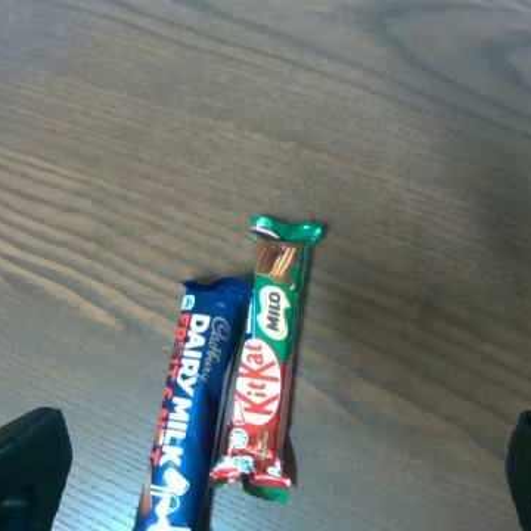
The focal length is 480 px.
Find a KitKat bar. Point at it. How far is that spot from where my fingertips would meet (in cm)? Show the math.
Where the fingertips would meet: pixel (278, 435), depth ≈ 9.5 cm
KitKat bar: pixel (248, 462), depth ≈ 22.7 cm
Forward = object depth - fingertip depth = 22.7 - 9.5 = 13.2 cm
Right of the fingertips ≈ -1.6 cm
Down from the fingertips ≈ 5.9 cm
Total distance = sqrt(forward^2 + right^2 + down^2) = sqrt(13.2^2 + (-1.6)^2 + 5.9^2) = 14.5 cm
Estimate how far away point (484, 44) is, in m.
0.32
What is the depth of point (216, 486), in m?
0.23
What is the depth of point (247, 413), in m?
0.23
